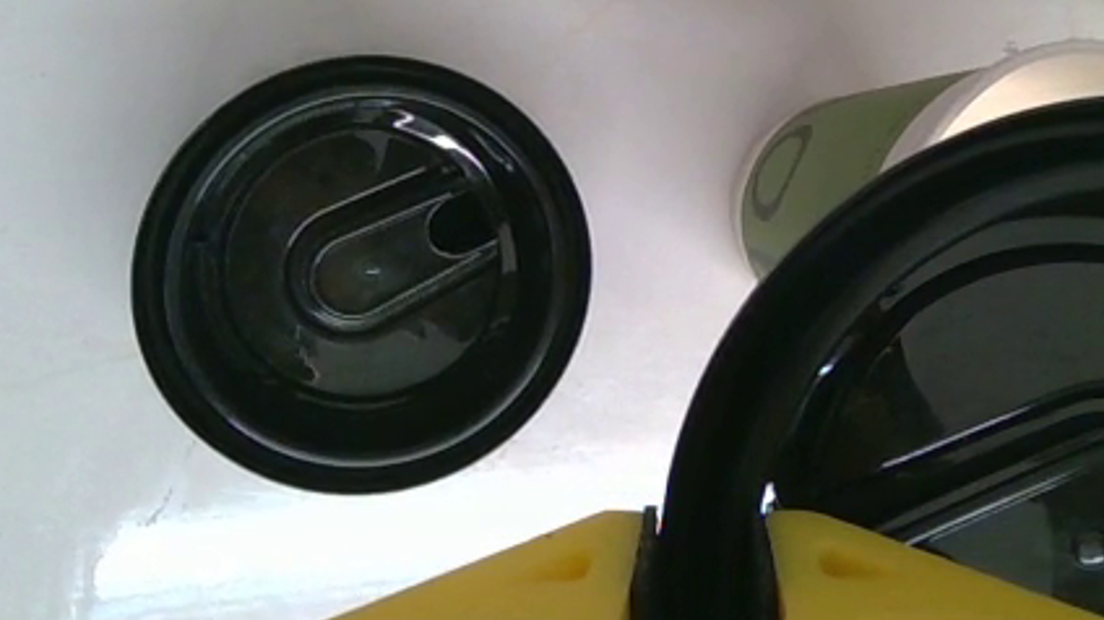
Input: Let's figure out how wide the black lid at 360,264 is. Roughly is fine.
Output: 90 millimeters
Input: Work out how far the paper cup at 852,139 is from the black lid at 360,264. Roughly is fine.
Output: 110 millimeters
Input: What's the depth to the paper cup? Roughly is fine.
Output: 224 millimeters
